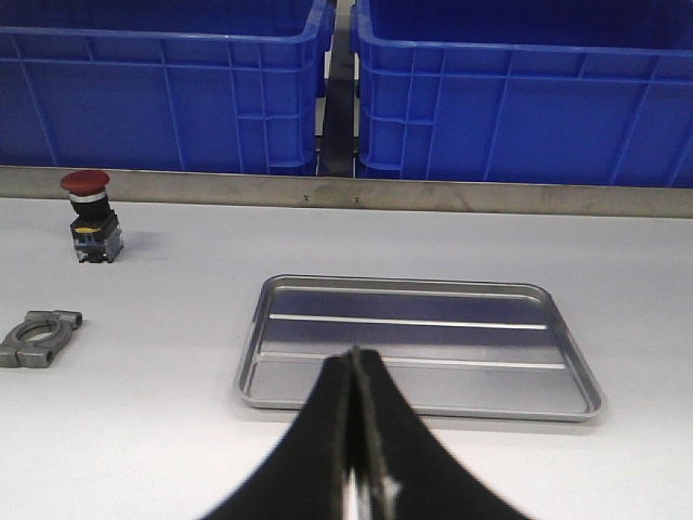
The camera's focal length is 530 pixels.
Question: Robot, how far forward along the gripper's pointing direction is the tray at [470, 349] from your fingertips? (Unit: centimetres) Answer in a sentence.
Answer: In the pointing direction, the distance still to close between the jaws and the tray at [470, 349] is 24.3cm.

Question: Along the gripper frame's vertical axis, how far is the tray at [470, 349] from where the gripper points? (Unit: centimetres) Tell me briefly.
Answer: Go 13.6cm down.

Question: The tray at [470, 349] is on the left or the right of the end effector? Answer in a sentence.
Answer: Horizontally, the tray at [470, 349] is offset from the gripper to the right.

